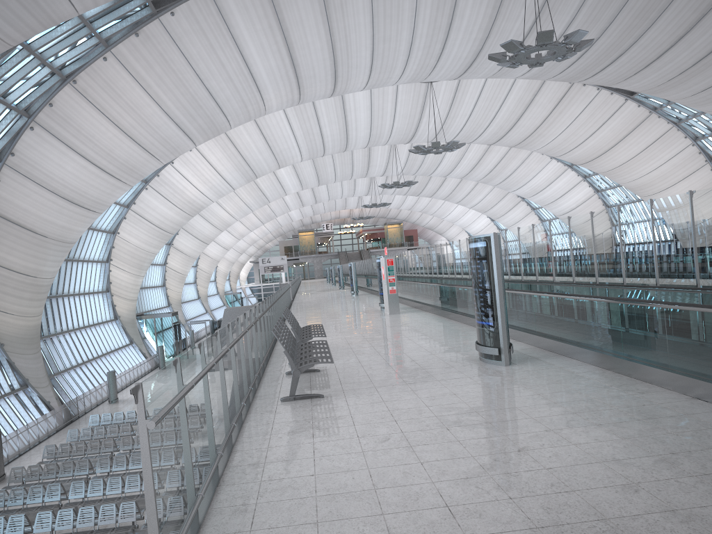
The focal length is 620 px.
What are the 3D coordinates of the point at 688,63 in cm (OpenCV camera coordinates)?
(1744, -1068, 3239)

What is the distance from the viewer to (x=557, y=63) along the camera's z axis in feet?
110

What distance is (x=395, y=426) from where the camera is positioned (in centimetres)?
598

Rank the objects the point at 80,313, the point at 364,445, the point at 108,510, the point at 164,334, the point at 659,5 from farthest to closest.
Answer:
the point at 164,334
the point at 80,313
the point at 659,5
the point at 108,510
the point at 364,445

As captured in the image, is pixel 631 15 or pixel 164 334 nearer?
pixel 631 15

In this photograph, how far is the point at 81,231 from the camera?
3226 centimetres

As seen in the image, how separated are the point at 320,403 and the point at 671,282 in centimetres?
550

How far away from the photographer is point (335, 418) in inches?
256

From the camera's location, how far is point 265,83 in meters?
30.0

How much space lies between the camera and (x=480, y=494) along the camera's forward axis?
160 inches

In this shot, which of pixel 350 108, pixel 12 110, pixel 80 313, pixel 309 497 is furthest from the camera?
pixel 350 108

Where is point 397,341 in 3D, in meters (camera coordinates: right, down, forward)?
(0.85, 1.51, 12.61)

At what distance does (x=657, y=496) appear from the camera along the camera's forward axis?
3.80 meters

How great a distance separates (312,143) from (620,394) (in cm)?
4368

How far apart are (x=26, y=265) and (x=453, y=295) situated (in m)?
22.9

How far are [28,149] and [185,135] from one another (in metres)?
7.39

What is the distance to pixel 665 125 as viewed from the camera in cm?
4693

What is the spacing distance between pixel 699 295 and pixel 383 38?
79.2 feet

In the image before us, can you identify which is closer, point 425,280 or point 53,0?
point 53,0

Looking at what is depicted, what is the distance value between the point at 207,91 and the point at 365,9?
26.7 feet

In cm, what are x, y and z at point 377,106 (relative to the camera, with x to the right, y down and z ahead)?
(156, -1187, 4548)

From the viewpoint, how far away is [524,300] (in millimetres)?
10837
